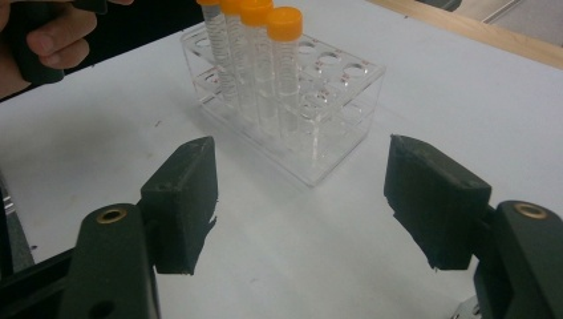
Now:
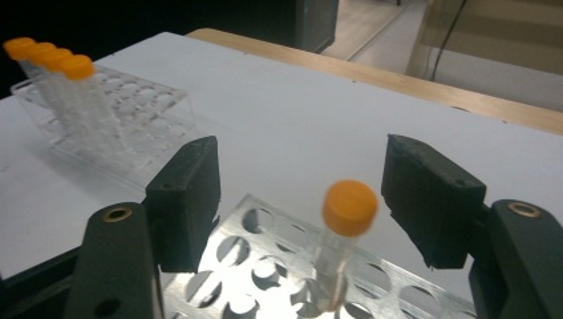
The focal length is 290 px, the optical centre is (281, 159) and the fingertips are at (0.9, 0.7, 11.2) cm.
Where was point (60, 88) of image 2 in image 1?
[242, 45]
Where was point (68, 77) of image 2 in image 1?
[268, 35]
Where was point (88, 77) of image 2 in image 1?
[294, 39]
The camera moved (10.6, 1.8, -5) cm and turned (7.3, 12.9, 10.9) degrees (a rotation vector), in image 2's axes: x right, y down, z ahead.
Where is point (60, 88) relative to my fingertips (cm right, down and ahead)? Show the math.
In image 1: (242, 45)
Lens distortion: small
Without the rotation = (242, 45) rotated by (-7.3, -12.9, -10.9) degrees = (157, 96)
Parallax in x = 157 − 60 = 97 px
Pixels from centre = 157 − 281 = -124 px
Depth = (focal length × move right − pixels from centre × move ahead) / parallax = (290 × 10.6 − (-124) × (-5)) / 97 = (3074 − 620) / 97 = 2454 / 97 = 25.3 cm
Right of the camera ≈ -19.5 cm
Down from the camera ≈ -6.3 cm
From the fingertips = (right, down, depth) − fingertips = (-19.5, -6.3, 25.3) − (0.9, 0.7, 11.2) = (-20.4, -7.0, 14.1) cm
Between the fingers? no
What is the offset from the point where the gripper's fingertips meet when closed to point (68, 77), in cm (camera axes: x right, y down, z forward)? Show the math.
In image 1: (268, 35)
Lens distortion: small
Without the rotation = (268, 35) rotated by (-7.3, -12.9, -10.9) degrees = (183, 83)
Parallax in x = 183 − 68 = 115 px
Pixels from centre = 183 − 281 = -98 px
Depth = (focal length × move right − pixels from centre × move ahead) / parallax = (290 × 10.6 − (-98) × (-5)) / 115 = (3074 − 490) / 115 = 2584 / 115 = 22.5 cm
Right of the camera ≈ -16.8 cm
Down from the camera ≈ -6.4 cm
From the fingertips = (right, down, depth) − fingertips = (-16.8, -6.4, 22.5) − (0.9, 0.7, 11.2) = (-17.7, -7.1, 11.3) cm
Between the fingers? no
